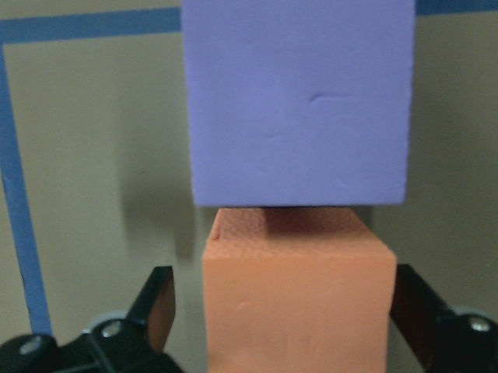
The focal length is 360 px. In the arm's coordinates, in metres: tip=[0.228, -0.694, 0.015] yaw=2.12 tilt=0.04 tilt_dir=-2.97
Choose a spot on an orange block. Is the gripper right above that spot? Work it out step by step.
Orange block: pixel (296, 294)
Going straight down, the gripper lands at: (281, 273)
Gap right in the picture ≈ 0.001 m
Gap up in the picture ≈ 0.013 m, after correcting for the viewing angle (in raw pixels, the point is below the landing spot)
Picture right, in the arm's axes = (cos(yaw), sin(yaw)) = (cos(2.12), sin(2.12)) = (-0.522, 0.853)
Picture up, in the arm's axes = (-sin(yaw), cos(yaw)) = (-0.853, -0.522)
Move = gap right × picture right + gap up × picture up = 0.001 × (-0.522, 0.853) + 0.013 × (-0.853, -0.522) = (-0.012, -0.006) m
New position = tip + move = (0.228, -0.694) + (-0.012, -0.006) = (0.216, -0.700) m
Distance to move = √((-0.012)² + (-0.006)²) = 0.013 m
Lined up (within 0.02 m)? 0.013 < 0.02, so yes
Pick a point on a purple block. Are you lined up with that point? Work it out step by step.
Purple block: pixel (299, 101)
Going straight down, the gripper lands at: (281, 273)
Gap right in the picture ≈ 0.003 m
Gap up in the picture ≈ 0.071 m
Picture right, in the arm's axes = (cos(yaw), sin(yaw)) = (cos(2.12), sin(2.12)) = (-0.522, 0.853)
Picture up, in the arm's axes = (-sin(yaw), cos(yaw)) = (-0.853, -0.522)
Move = gap right × picture right + gap up × picture up = 0.003 × (-0.522, 0.853) + 0.071 × (-0.853, -0.522) = (-0.062, -0.035) m
New position = tip + move = (0.228, -0.694) + (-0.062, -0.035) = (0.166, -0.729) m
Distance to move = √((-0.062)² + (-0.035)²) = 0.071 m
Lined up (within 0.02 m)? 0.071 ≥ 0.02, so no
